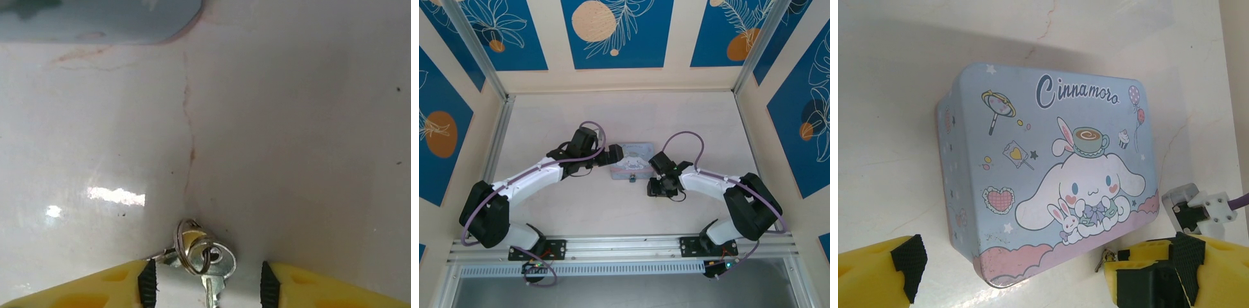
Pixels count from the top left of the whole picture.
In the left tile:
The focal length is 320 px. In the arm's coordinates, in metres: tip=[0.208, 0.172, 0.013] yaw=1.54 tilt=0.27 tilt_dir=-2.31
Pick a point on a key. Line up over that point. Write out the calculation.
Key: pixel (212, 267)
Spot straight below the gripper: (209, 275)
Gap right in the image ≈ 0.000 m
Gap up in the image ≈ 0.003 m
Image right, in the arm's axes = (cos(yaw), sin(yaw)) = (cos(1.54), sin(1.54)) = (0.031, 1.000)
Image up, in the arm's axes = (-sin(yaw), cos(yaw)) = (-1.000, 0.031)
Move = gap right × image right + gap up × image up = 0.000 × (0.031, 1.000) + 0.003 × (-1.000, 0.031) = (-0.003, 0.000) m
Target = tip + move = (0.208, 0.172) + (-0.003, 0.000) = (0.205, 0.172) m
Length of the move = √((-0.003)² + 0.000²) = 0.003 m
Lined up before the move (within 0.02 m)? 0.003 < 0.02, so yes
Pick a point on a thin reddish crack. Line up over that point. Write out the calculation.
Thin reddish crack: pixel (188, 121)
Spot straight below the gripper: (209, 275)
Gap right in the image ≈ -0.006 m
Gap up in the image ≈ 0.045 m
Image right, in the arm's axes = (cos(yaw), sin(yaw)) = (cos(1.54), sin(1.54)) = (0.031, 1.000)
Image up, in the arm's axes = (-sin(yaw), cos(yaw)) = (-1.000, 0.031)
Move = gap right × image right + gap up × image up = -0.006 × (0.031, 1.000) + 0.045 × (-1.000, 0.031) = (-0.045, -0.005) m
Target = tip + move = (0.208, 0.172) + (-0.045, -0.005) = (0.163, 0.167) m
Length of the move = √((-0.045)² + (-0.005)²) = 0.045 m
Lined up before the move (within 0.02 m)? 0.045 ≥ 0.02, so no
